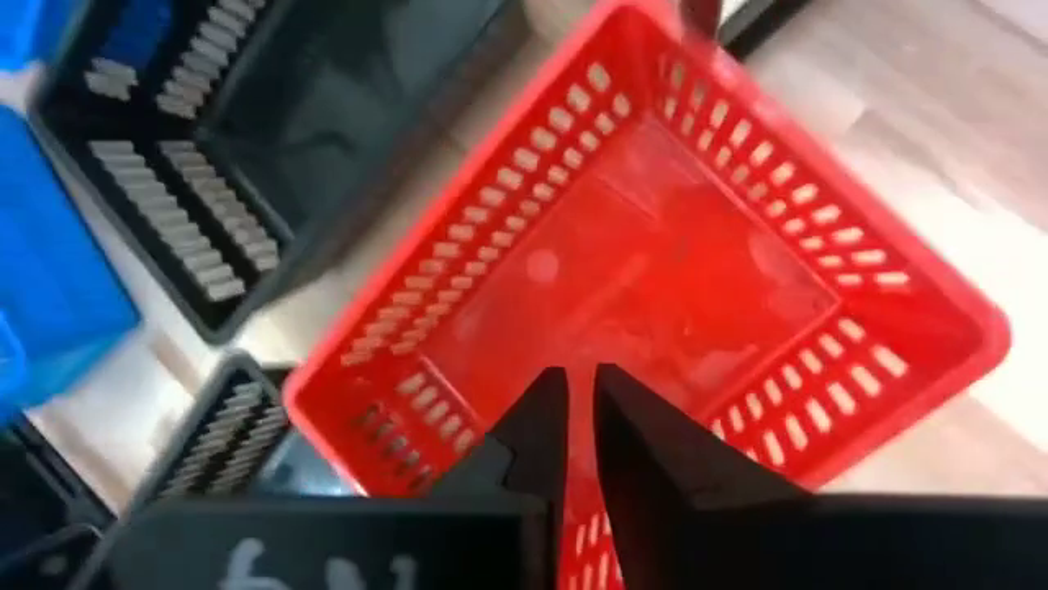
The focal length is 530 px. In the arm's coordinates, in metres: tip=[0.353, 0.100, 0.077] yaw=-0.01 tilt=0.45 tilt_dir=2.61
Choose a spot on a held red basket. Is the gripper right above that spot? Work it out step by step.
Held red basket: at (657, 312)
Spot straight below the gripper: (647, 320)
Error right in the picture ≈ 0.003 m
Error up in the picture ≈ 0.003 m
Picture right, in the arm's axes = (cos(yaw), sin(yaw)) = (cos(-0.01), sin(-0.01)) = (1.000, -0.010)
Picture up, in the arm's axes = (-sin(yaw), cos(yaw)) = (0.010, 1.000)
Move = error right × picture right + error up × picture up = 0.003 × (1.000, -0.010) + 0.003 × (0.010, 1.000) = (0.003, 0.003) m
New position = tip + move = (0.353, 0.100) + (0.003, 0.003) = (0.356, 0.103) m
Distance to move = √(0.003² + 0.003²) = 0.004 m
Lined up (within 0.02 m)? 0.004 < 0.02, so yes
